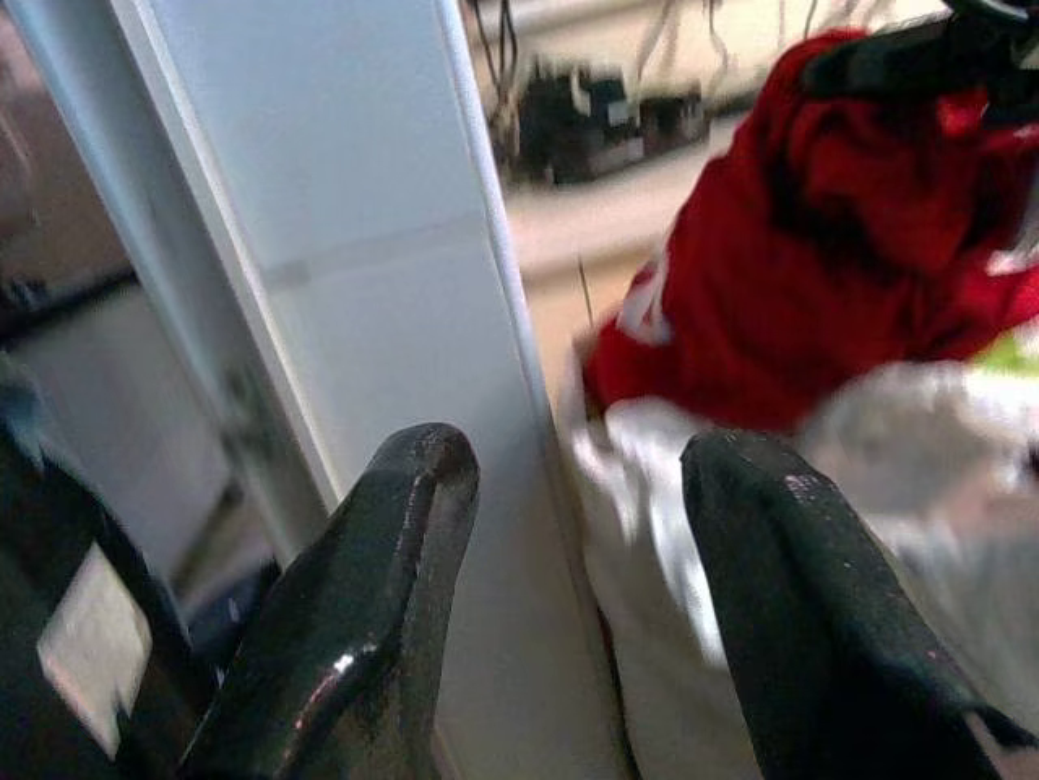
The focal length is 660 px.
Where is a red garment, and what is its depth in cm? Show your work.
Location: (832, 244)
Endpoints: (696, 184), (965, 358)
Span in the image = sqrt((965 - 696)^2 + (358 - 184)^2) = 320 px
Real span ≈ 16.4 cm
Depth = focal length * real span / span in the image = 660 * 16.4 / 320 = 33.8 cm
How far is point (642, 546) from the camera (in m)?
0.27
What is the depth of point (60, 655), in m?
0.22
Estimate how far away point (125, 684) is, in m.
0.25
